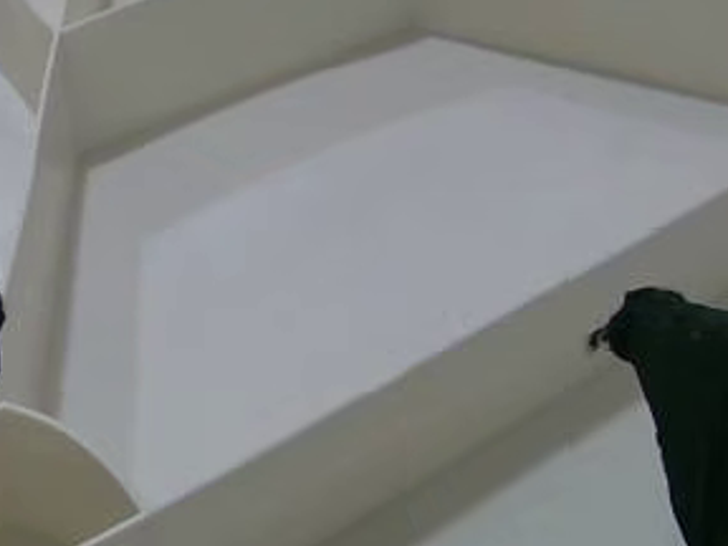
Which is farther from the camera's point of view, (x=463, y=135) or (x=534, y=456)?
(x=463, y=135)

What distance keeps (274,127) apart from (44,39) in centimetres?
5.6

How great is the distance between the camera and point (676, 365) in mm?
94

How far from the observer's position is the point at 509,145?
0.766 feet

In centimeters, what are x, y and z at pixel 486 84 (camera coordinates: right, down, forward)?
(2.9, -4.5, 25.0)

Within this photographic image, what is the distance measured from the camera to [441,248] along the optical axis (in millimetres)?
207

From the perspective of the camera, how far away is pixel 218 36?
0.234 metres

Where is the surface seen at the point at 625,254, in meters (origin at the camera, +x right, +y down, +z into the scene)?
(0.040, -0.003, 0.167)

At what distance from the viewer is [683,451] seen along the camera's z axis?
9.6 centimetres

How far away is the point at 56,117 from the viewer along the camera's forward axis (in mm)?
208

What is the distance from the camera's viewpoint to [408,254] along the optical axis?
0.673ft

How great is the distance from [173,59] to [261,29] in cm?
2.3

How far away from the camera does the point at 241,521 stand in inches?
5.51

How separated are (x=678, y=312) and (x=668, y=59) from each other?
168 mm

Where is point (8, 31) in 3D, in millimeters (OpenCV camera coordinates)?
(-85, -57, 237)

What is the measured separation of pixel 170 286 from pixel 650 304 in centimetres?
11.5

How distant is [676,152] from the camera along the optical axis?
9.24 inches

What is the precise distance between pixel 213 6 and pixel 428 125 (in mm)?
56
